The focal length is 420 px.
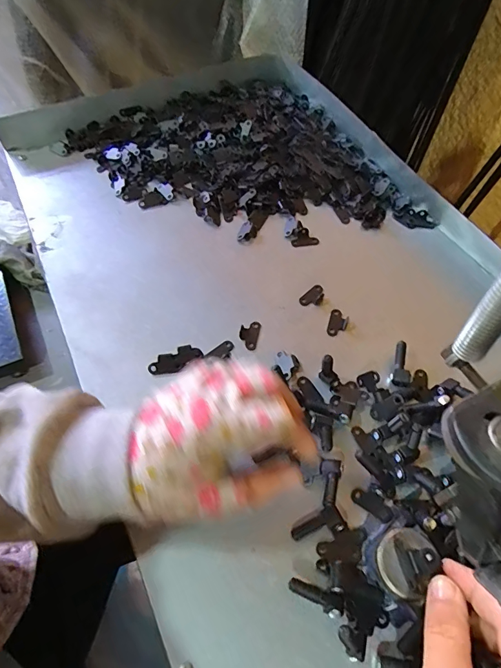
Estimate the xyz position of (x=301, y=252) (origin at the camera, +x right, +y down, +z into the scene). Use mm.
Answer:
(52, -84, 435)

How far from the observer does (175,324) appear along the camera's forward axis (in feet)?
1.23

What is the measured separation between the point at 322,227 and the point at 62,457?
340 mm

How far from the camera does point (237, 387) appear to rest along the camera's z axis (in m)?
0.24

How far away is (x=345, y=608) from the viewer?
25.7cm

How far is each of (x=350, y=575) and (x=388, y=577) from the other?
0.02 metres

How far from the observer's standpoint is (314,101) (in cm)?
56.5

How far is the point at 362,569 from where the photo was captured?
10.82 inches

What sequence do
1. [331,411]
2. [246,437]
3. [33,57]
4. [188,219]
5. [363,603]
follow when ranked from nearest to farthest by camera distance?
1. [246,437]
2. [363,603]
3. [331,411]
4. [188,219]
5. [33,57]

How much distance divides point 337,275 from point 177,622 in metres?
0.31

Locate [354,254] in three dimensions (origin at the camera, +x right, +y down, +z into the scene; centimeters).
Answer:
(10.6, -8.1, 43.1)

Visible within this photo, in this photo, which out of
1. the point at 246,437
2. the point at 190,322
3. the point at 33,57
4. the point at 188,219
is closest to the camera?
the point at 246,437

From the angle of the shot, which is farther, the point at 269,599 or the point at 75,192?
the point at 75,192

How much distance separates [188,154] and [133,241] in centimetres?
14.7

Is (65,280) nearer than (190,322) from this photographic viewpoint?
No

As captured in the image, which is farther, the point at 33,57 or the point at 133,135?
the point at 33,57

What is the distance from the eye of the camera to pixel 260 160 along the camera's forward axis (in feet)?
1.64

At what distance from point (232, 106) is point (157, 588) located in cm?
53.7

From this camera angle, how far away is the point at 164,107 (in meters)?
0.56

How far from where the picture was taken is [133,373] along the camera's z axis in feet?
1.16

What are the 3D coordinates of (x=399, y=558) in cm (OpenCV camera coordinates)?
(9.2, 13.9, 26.2)

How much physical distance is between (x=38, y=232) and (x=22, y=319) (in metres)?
1.08

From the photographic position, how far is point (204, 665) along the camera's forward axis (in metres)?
0.25
